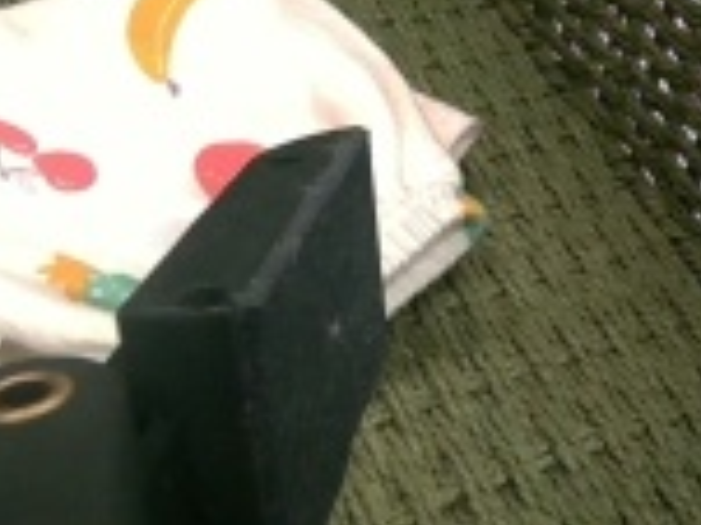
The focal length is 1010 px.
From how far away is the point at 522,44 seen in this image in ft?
1.127

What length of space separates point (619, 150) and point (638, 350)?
0.075 m

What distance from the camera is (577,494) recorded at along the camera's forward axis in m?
0.232

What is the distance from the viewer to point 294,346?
3.49 inches

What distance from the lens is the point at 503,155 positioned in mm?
308

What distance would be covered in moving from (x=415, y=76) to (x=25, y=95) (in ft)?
0.372

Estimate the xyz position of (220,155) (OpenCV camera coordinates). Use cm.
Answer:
(-3.2, -2.8, 27.9)

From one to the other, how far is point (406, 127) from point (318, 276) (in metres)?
0.181

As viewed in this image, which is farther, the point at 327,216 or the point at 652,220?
the point at 652,220

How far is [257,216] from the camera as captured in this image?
0.316 ft

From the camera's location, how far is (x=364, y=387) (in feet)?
0.355

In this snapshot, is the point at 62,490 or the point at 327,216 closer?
the point at 62,490

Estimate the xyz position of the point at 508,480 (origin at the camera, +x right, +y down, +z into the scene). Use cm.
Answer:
(3.7, 5.2, 23.6)

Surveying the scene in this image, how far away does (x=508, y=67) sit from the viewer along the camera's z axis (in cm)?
33.6

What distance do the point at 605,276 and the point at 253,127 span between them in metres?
0.105

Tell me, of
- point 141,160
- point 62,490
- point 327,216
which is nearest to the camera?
point 62,490

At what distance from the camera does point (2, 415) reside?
0.080 meters

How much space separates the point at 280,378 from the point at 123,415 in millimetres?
12

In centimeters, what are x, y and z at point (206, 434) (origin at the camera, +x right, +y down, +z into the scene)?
(-1.1, 1.3, 8.4)

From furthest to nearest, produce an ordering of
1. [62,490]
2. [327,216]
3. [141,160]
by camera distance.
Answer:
[141,160] > [327,216] > [62,490]

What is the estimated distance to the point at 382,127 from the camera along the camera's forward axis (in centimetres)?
27.3

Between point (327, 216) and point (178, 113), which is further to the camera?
point (178, 113)
